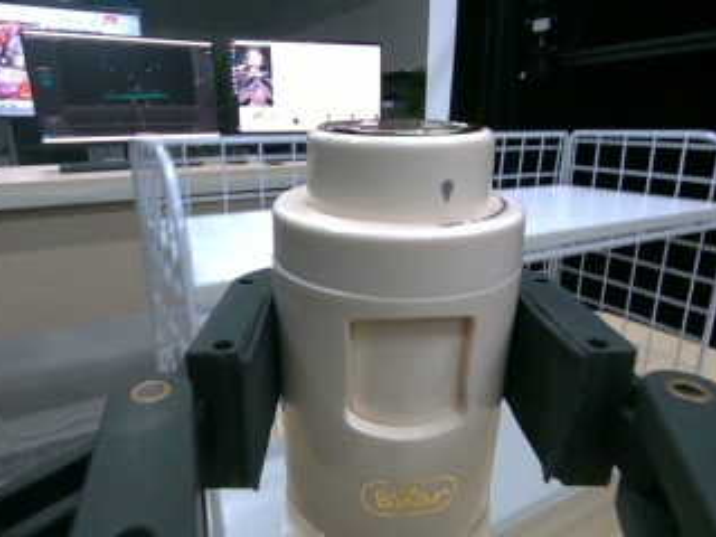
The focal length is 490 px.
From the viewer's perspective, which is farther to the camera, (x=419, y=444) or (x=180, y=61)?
(x=180, y=61)

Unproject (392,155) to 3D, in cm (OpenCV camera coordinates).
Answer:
(0.5, -1.6, 7.0)

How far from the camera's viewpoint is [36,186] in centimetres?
122.5

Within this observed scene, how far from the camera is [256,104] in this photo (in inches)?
71.43

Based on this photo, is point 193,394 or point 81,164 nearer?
point 193,394

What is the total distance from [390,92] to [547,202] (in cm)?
525.5

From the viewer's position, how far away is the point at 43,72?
1.471 meters

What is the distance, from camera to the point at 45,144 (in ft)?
5.002

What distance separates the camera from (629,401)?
0.243 ft

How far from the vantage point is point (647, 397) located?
6.7cm

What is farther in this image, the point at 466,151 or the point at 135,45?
the point at 135,45

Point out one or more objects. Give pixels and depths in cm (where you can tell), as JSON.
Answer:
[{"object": "basket", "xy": [649, 144]}, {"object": "cream appliance", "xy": [397, 336], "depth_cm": 7.3}]

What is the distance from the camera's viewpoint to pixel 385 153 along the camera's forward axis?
0.070 meters

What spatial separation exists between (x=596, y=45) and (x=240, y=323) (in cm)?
145.0

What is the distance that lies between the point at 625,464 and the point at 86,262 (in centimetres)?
151.0

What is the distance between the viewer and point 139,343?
79.94 inches

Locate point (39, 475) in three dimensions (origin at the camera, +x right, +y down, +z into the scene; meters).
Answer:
(-0.042, 0.027, 0.062)

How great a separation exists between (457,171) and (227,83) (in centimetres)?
189.6
